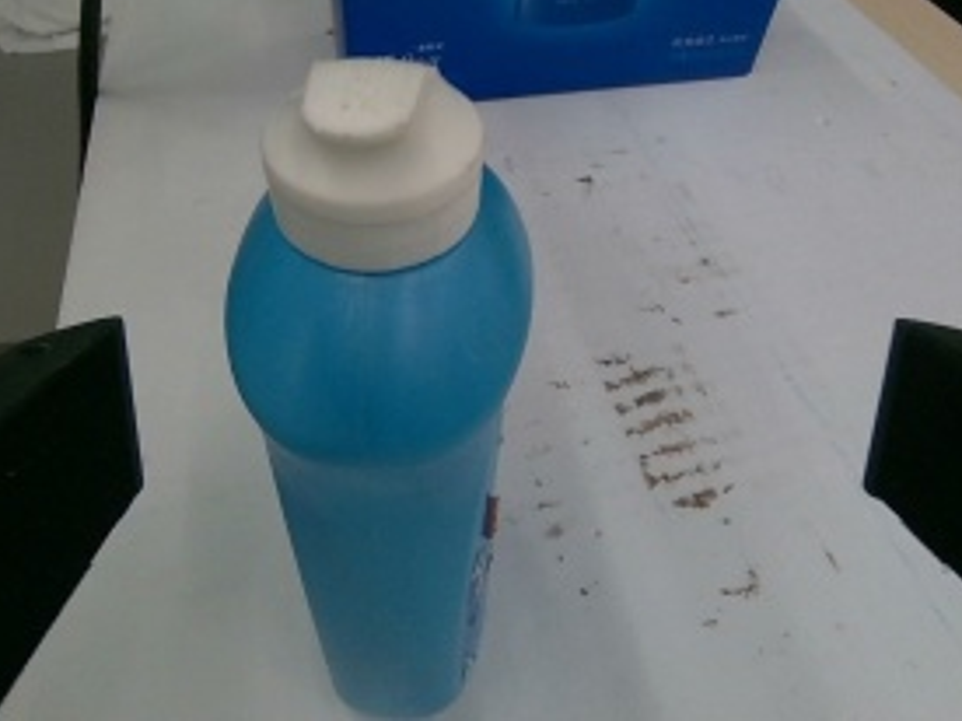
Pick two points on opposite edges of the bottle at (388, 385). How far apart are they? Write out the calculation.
Real size: about 4.2 cm
Edges: (233, 361), (502, 404)
Size in the image = sqrt((502 - 233)^2 + (404 - 361)^2) = 272 px
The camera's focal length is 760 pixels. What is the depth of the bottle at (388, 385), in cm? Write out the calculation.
Distance = focal length * real size / size in the image = 760 * 4.2 / 272 = 11.7 cm
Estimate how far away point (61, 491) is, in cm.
7.5
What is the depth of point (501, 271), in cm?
12.0
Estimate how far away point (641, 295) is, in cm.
34.2
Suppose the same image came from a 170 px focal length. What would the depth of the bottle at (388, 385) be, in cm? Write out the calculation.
Distance = focal length * real size / size in the image = 170 * 4.2 / 272 = 2.6 cm
